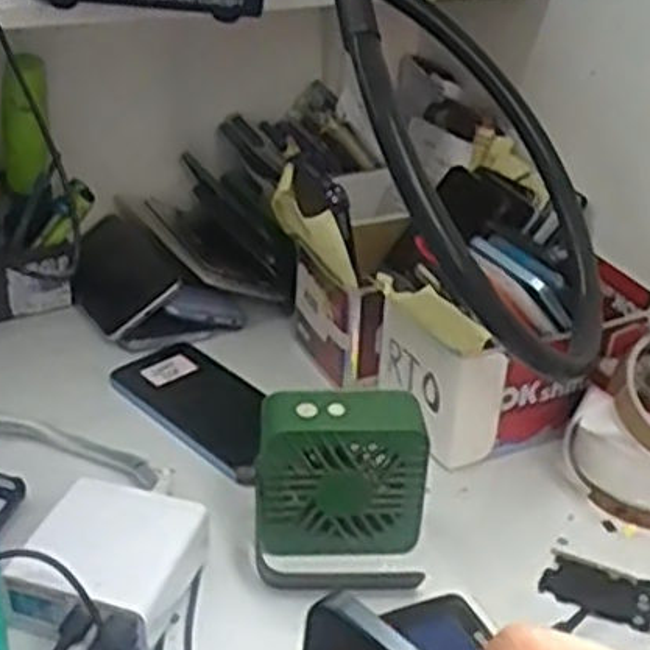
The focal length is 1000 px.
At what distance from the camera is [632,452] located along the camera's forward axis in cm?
64.3

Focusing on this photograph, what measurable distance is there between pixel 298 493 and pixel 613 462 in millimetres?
207

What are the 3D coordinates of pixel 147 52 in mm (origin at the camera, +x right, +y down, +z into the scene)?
(-130, -200, 717)

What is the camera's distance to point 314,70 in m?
0.888

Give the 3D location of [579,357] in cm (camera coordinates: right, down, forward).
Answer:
(14.8, 1.9, 59.5)

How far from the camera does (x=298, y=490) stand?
0.585m

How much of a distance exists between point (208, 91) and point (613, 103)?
0.326 metres

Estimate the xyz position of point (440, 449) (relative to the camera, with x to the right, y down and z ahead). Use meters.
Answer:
(0.076, 0.082, 0.670)

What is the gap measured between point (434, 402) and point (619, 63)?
0.301 m

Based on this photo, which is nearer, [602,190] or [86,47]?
[86,47]

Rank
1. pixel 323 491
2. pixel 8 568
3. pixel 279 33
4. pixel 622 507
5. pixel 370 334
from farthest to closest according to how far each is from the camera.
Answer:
pixel 279 33
pixel 370 334
pixel 622 507
pixel 323 491
pixel 8 568

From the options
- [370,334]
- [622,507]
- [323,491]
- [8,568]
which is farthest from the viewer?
[370,334]

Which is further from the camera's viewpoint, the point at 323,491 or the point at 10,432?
the point at 10,432

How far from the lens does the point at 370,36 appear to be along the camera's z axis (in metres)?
0.540

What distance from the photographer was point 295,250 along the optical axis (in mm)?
782

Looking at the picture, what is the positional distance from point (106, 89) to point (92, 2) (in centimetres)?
14.8

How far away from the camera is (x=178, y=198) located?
3.167 feet

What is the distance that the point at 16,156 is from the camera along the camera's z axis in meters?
0.774

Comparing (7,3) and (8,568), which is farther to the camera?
(7,3)

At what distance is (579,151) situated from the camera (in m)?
0.787

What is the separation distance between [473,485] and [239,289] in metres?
0.250

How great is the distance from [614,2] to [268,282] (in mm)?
341

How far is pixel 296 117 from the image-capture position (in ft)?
3.040
